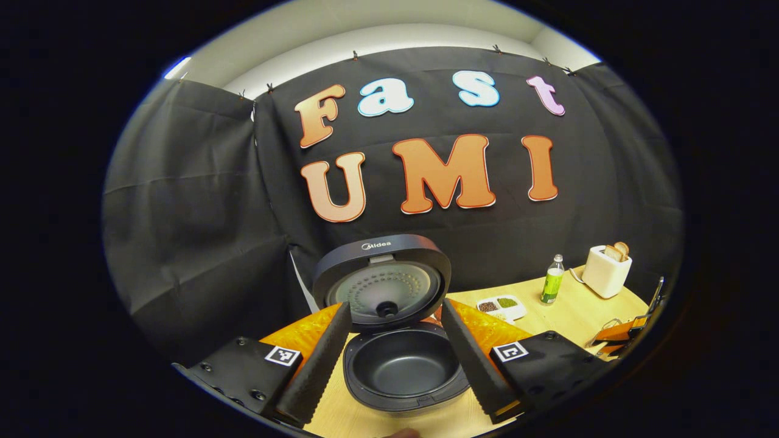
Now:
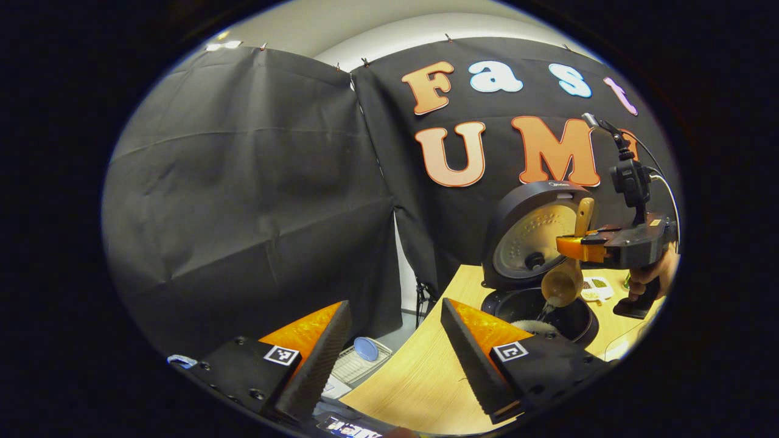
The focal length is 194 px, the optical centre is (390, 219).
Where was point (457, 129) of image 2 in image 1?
[338, 161]
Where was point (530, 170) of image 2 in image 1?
[412, 198]
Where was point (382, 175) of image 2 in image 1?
[273, 212]
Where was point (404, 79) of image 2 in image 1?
[296, 108]
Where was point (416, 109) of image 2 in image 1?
[302, 142]
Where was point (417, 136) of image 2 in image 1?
[302, 171]
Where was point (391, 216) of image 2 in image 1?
[287, 254]
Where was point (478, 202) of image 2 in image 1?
[364, 236]
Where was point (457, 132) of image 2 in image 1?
[338, 165]
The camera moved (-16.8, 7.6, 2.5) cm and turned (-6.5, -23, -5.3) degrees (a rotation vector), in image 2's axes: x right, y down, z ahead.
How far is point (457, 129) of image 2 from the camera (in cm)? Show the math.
In image 1: (338, 161)
Lens distortion: too large to triangulate
Depth ≈ 71.1 cm
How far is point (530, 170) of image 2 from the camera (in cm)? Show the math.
In image 1: (412, 198)
Lens distortion: too large to triangulate
Depth ≈ 58.5 cm
